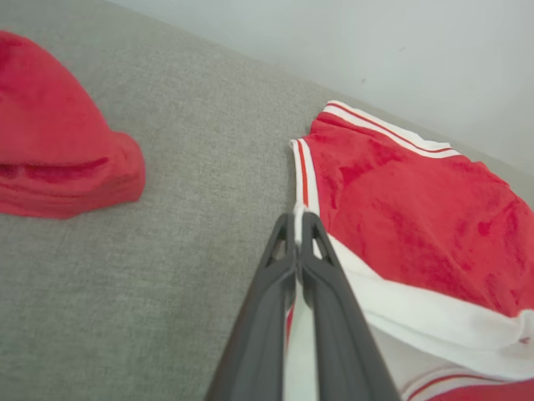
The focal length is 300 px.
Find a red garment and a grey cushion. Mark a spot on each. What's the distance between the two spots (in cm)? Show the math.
Red garment: at (14, 140), depth ≈ 11.6 cm
Grey cushion: at (77, 309), depth ≈ 12.4 cm
Offset in the image plane ≈ 7.4 cm
Depth offset = 12.4 - 11.6 = 0.8 cm
Distance = √(offset in the image plane² + depth offset²) = √(7.4² + 0.8²) = 7.4 cm
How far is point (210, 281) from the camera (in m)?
0.150
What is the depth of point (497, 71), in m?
0.593
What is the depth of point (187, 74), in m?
0.241
